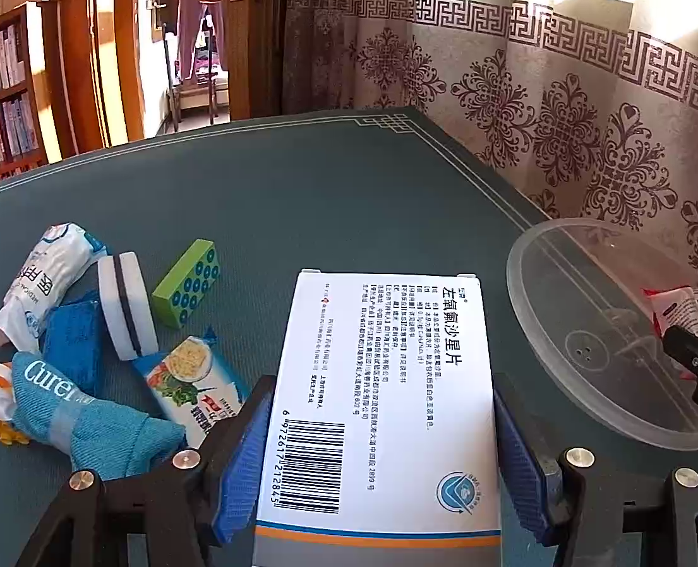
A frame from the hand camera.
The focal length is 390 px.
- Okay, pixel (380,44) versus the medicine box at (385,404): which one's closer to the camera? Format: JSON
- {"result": "medicine box at (385,404)"}
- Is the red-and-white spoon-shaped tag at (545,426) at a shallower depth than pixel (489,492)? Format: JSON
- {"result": null}
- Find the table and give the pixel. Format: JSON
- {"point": [321, 189]}
